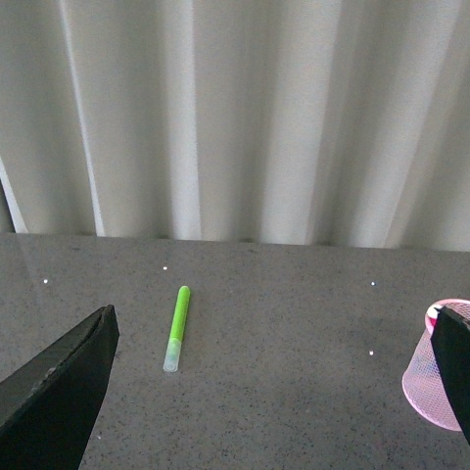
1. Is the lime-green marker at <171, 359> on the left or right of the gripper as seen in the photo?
left
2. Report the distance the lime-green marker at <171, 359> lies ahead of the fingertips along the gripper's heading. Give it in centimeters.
23.4
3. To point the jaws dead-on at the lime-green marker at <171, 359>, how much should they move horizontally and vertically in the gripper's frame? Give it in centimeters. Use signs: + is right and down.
-8.0, 26.4
